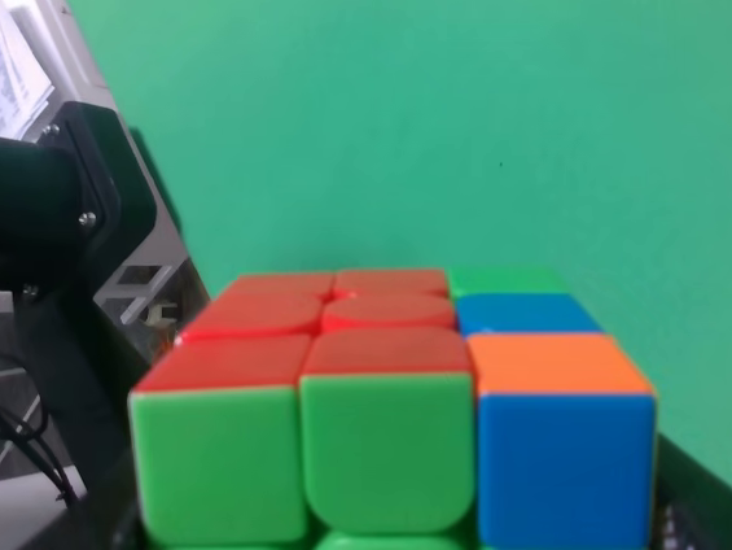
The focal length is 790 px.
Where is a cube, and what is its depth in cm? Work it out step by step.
Position in the image: (566, 406)
Endpoints: (478, 441), (654, 441)
Apparent size = 654 − 478 = 176 px
Real size ≈ 1.8 cm
Depth = focal length × real size / apparent size = 790 × 1.8 / 176 = 8.1 cm
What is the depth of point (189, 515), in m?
0.09
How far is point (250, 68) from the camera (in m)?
0.43
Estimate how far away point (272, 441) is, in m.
0.08
